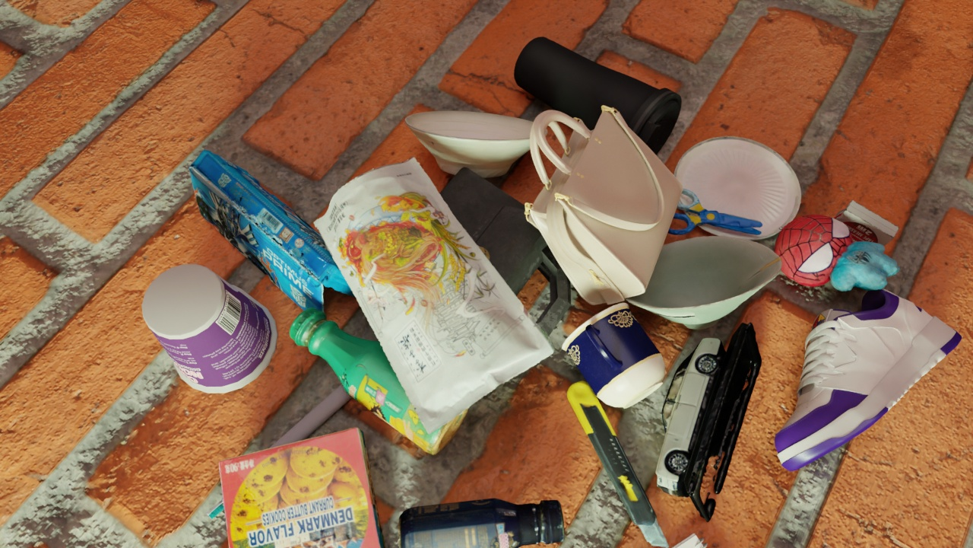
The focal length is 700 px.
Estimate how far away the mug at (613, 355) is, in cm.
73.2
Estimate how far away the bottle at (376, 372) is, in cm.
75.1
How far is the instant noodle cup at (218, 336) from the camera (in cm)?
76.3
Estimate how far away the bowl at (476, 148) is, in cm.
86.9
